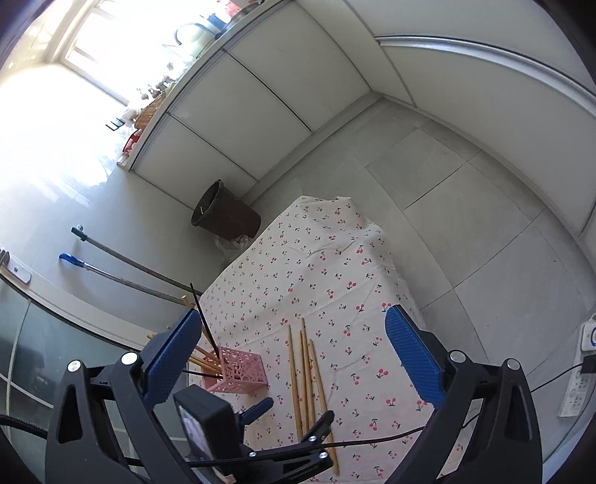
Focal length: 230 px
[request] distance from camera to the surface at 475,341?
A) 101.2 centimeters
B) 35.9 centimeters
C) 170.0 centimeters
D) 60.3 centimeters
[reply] B
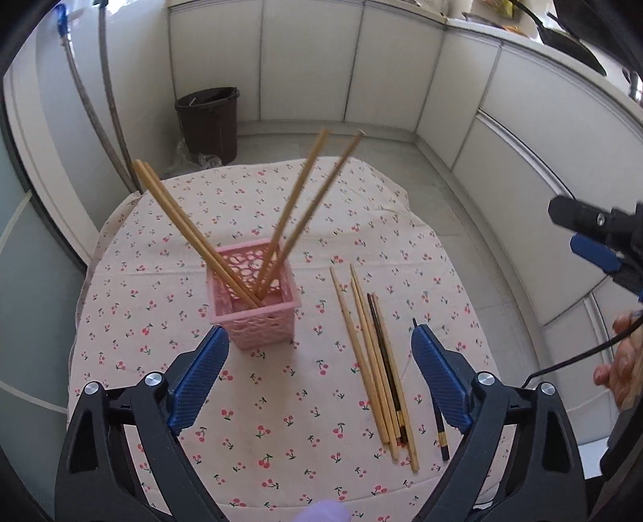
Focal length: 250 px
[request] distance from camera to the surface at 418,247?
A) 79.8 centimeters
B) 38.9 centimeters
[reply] B
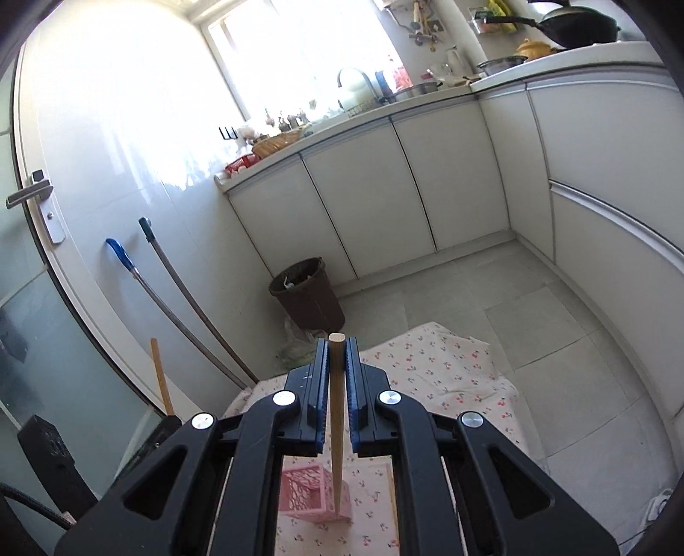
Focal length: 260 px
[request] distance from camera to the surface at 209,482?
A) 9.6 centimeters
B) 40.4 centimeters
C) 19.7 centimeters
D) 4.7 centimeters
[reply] D
